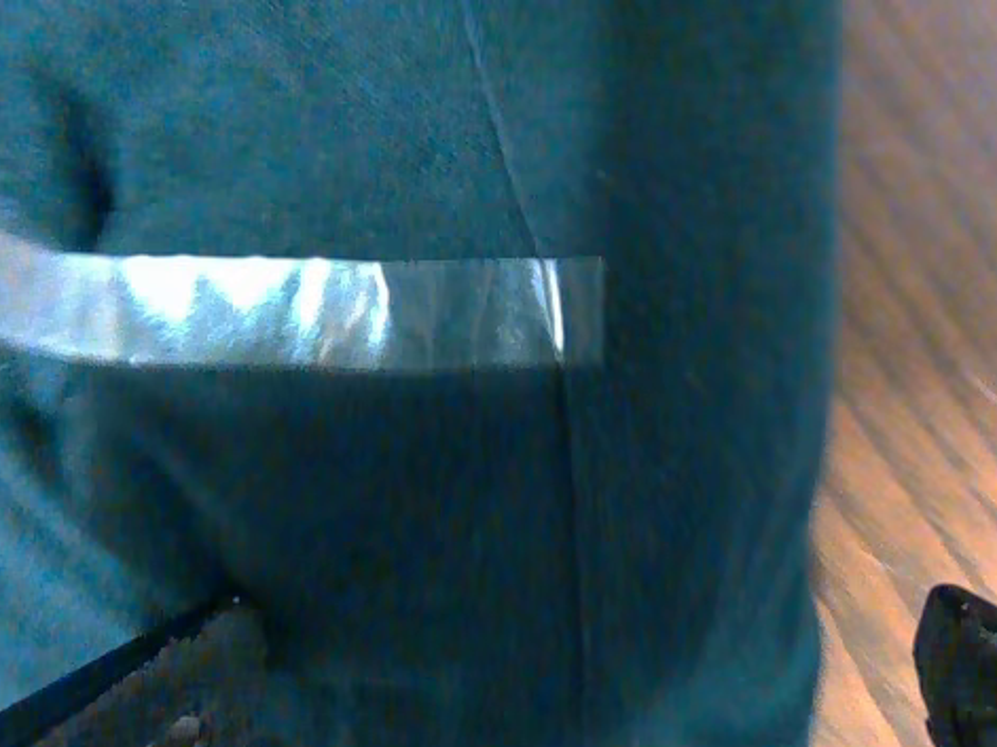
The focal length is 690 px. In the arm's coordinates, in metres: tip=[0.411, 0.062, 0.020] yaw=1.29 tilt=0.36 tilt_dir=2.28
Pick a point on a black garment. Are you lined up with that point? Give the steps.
Black garment: pixel (509, 540)
Spot straight below the gripper: (548, 569)
Offset right in the image ≈ -0.006 m
Offset up in the image ≈ 0.006 m
Image right, in the arm's axes = (cos(yaw), sin(yaw)) = (cos(1.29), sin(1.29)) = (0.277, 0.961)
Image up, in the arm's axes = (-sin(yaw), cos(yaw)) = (-0.961, 0.277)
Move = offset right × image right + offset up × image up = -0.006 × (0.277, 0.961) + 0.006 × (-0.961, 0.277) = (-0.007, -0.004) m
Target = tip + move = (0.411, 0.062) + (-0.007, -0.004) = (0.404, 0.058) m
Distance to move = √((-0.007)² + (-0.004)²) = 0.008 m
Lined up (within 0.02 m)? 0.008 < 0.02, so yes
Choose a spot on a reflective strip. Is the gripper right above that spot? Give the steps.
Reflective strip: pixel (136, 310)
Spot straight below the gripper: (548, 569)
Offset right in the image ≈ -0.061 m
Offset up in the image ≈ 0.043 m
Image right, in the arm's axes = (cos(yaw), sin(yaw)) = (cos(1.29), sin(1.29)) = (0.277, 0.961)
Image up, in the arm's axes = (-sin(yaw), cos(yaw)) = (-0.961, 0.277)
Move = offset right × image right + offset up × image up = -0.061 × (0.277, 0.961) + 0.043 × (-0.961, 0.277) = (-0.058, -0.047) m
Target = tip + move = (0.411, 0.062) + (-0.058, -0.047) = (0.353, 0.015) m
Distance to move = √((-0.058)² + (-0.047)²) = 0.075 m
Lined up (within 0.02 m)? 0.075 ≥ 0.02, so no
